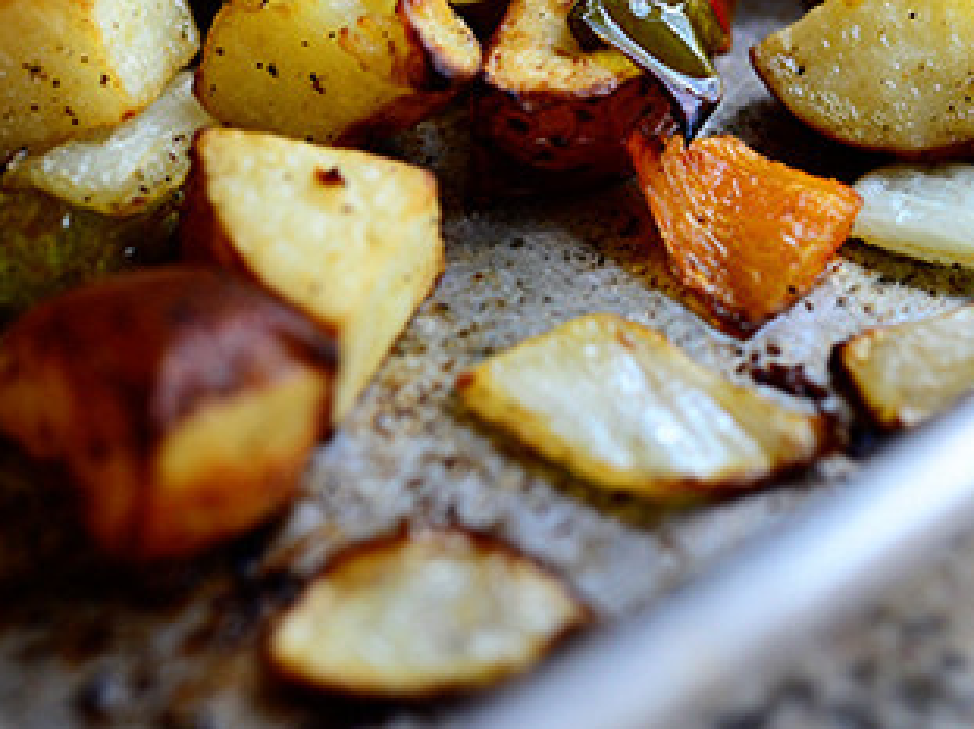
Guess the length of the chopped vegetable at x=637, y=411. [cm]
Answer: 3.1 cm
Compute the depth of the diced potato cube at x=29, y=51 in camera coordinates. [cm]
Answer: 25.2 cm
